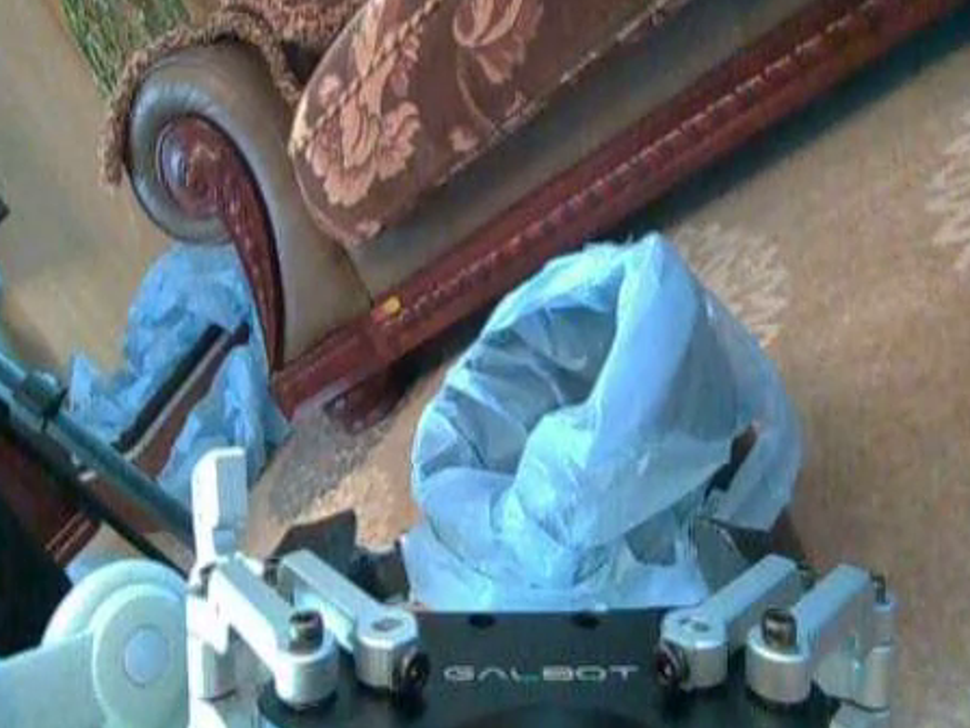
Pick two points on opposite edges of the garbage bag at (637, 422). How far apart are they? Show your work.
Real span ≈ 24.8 cm
Edges: (421, 422), (795, 422)
Span in pixels = 795 - 421 = 374 px
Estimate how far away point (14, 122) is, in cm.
241.3
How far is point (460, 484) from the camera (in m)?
0.449
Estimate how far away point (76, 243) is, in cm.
250.8
